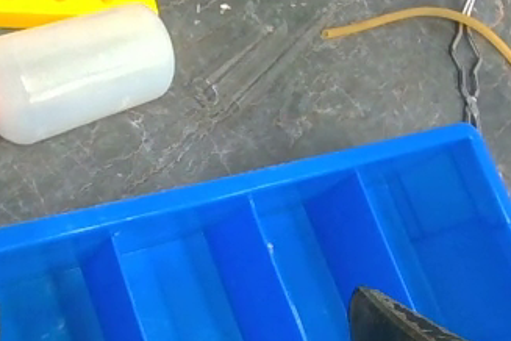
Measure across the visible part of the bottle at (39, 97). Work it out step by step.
Actual span ≈ 6.0 cm
Edge pixels: (39, 139), (40, 26)
Apparent span = sqrt((40 - 39)^2 + (139 - 26)^2) = 113 px
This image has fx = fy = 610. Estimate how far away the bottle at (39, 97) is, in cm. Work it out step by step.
Depth = focal length * actual span / apparent span = 610 * 6.0 / 113 = 32.4 cm
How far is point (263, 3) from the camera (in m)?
0.471
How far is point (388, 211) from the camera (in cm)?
45.0
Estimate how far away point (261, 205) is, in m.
0.362
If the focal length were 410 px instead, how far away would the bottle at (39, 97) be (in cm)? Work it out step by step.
Depth = focal length * actual span / apparent span = 410 * 6.0 / 113 = 21.8 cm
